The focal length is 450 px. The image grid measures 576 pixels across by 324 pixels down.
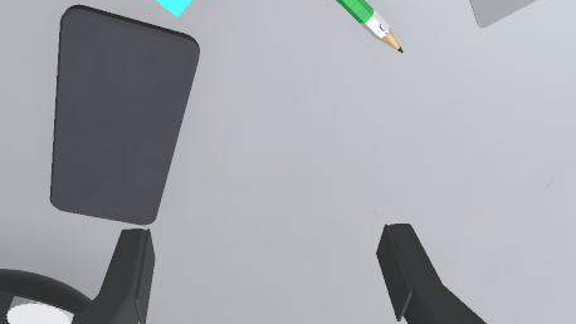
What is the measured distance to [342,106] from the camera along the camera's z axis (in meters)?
0.265

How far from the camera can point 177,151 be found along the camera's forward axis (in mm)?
274

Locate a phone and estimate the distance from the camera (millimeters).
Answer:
[117, 113], 243 millimeters

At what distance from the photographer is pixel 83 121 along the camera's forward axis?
0.243 metres

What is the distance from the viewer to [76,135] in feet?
0.816

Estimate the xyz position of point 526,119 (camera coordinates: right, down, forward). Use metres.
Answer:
(0.144, -0.026, 0.286)

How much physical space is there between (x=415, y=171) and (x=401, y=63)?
83 millimetres

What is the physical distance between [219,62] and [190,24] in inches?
0.99

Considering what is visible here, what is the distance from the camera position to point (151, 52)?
0.729 ft

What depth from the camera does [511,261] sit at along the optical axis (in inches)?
14.92

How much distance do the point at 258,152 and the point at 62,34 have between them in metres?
0.128

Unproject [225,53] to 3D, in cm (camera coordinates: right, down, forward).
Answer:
(-3.3, -5.8, 23.6)

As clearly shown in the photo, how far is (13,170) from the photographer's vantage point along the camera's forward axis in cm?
27.0

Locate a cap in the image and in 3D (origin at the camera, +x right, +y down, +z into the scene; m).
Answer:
[38,318], at (-0.191, 0.120, 0.331)

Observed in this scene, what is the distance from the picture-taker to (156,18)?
220 mm
